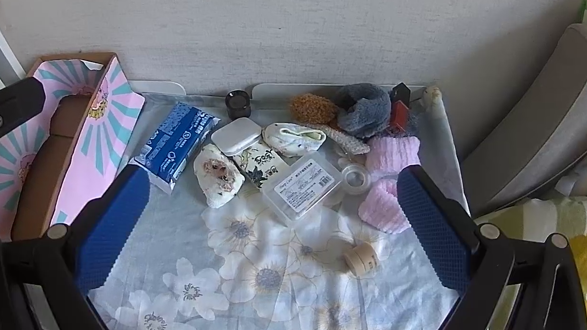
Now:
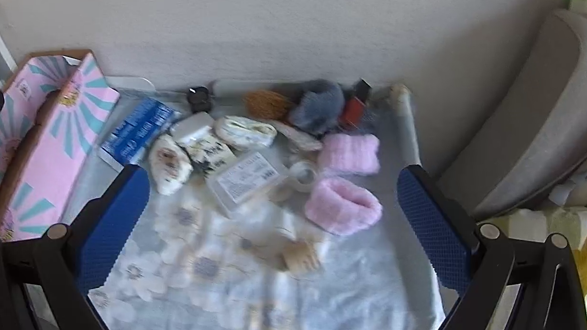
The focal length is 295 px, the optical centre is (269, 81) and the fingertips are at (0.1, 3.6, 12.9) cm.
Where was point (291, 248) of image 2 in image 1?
[353, 250]
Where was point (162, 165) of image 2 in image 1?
[212, 178]
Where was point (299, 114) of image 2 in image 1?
[352, 120]
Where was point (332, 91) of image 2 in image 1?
[382, 96]
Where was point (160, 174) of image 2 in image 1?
[210, 187]
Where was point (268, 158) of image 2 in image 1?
[321, 164]
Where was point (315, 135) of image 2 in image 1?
[363, 139]
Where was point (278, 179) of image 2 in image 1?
[334, 184]
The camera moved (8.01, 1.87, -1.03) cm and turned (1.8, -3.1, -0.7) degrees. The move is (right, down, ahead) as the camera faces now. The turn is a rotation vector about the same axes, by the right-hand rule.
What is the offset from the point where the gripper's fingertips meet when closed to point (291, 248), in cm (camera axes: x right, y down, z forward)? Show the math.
Match in image 1: (353, 250)
Lens distortion: too large to triangulate
Depth by eye ≈ 28.4 cm
Right of the camera ≈ 2.3 cm
Down from the camera ≈ 18.2 cm
Offset = (right, down, depth) − fingertips = (2.3, 18.2, 28.4) − (0.1, 3.6, 12.9) = (2.2, 14.6, 15.5) cm
Would the fingertips close on that exact spot? no
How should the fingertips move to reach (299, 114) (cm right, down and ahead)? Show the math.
Match in image 1: (352, 120)
Lens distortion: small
Corrected for the turn = (352, 120) rotated by (-1.8, 3.1, 0.7) degrees = (369, 131)
Shift in x = 369 − 299 = 70 px
Pixels from centre = 369 − 269 = 100 px
Depth = (focal length × move right − pixels from centre × move ahead) ÷ shift = (295 × 8.01 − 100 × (-1.03)) ÷ 70 = (2362.95 − (-103)) ÷ 70 = 2465.95 ÷ 70 = 35.2 cm
Right of the camera = (x − centre x) × depth ÷ focal length = (299 − 269) × 35.2 ÷ 295 = 3.6 cm
Down from the camera = (y − centre y) × depth ÷ focal length = (114 − 81) × 35.2 ÷ 295 = 3.9 cm
Offset = (right, down, depth) − fingertips = (3.6, 3.9, 35.2) − (0.1, 3.6, 12.9) = (3.5, 0.3, 22.3) cm
Would the fingertips close on that exact spot? no
